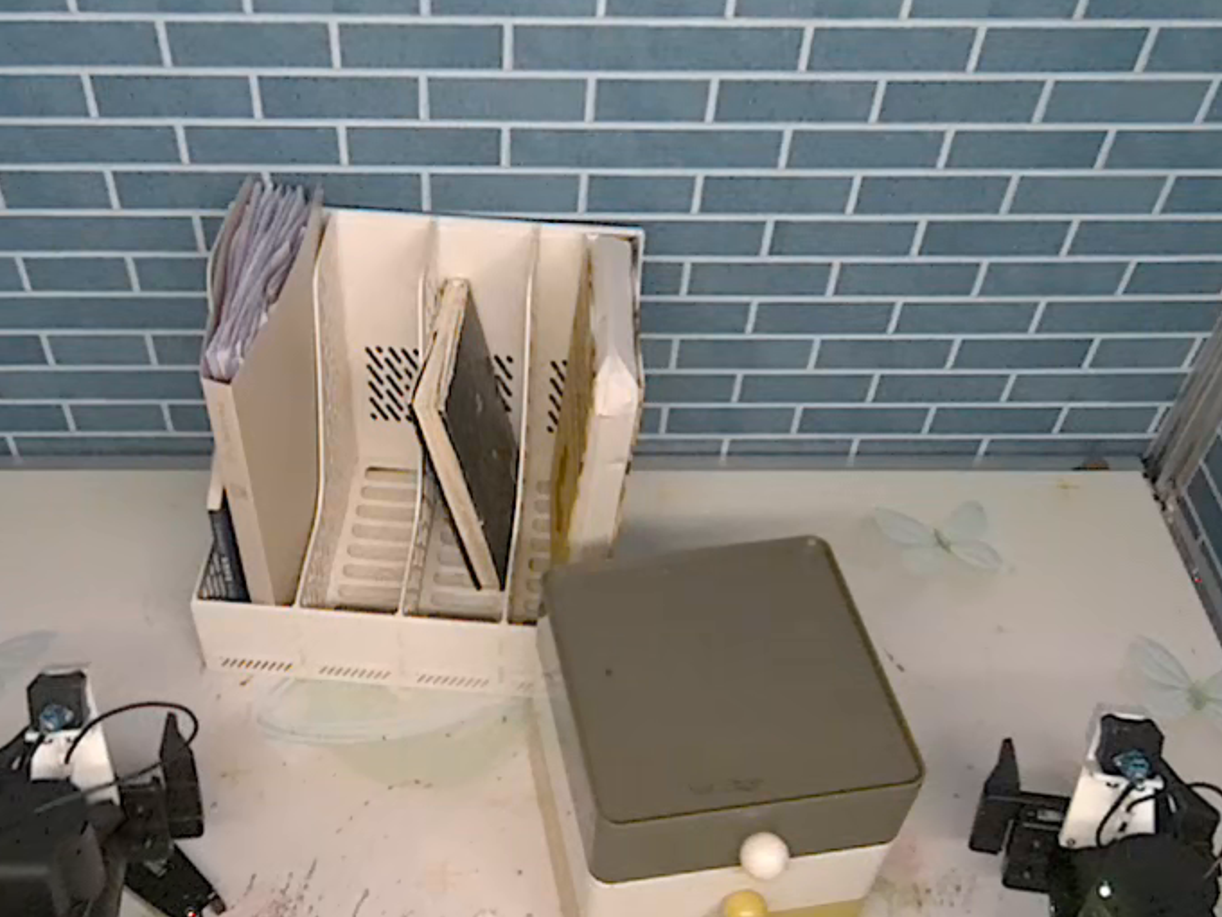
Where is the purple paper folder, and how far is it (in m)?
(272, 223), 0.975 m
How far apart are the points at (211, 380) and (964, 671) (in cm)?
65.9
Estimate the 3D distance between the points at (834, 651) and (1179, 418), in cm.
60.7
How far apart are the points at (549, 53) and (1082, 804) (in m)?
0.627
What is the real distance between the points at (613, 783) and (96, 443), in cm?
69.6
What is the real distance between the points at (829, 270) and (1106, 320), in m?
0.259
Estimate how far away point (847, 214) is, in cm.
106.8
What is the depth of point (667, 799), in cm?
76.9
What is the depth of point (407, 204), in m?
1.063
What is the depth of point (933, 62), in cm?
97.1
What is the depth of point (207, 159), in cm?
102.8
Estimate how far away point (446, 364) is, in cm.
101.0
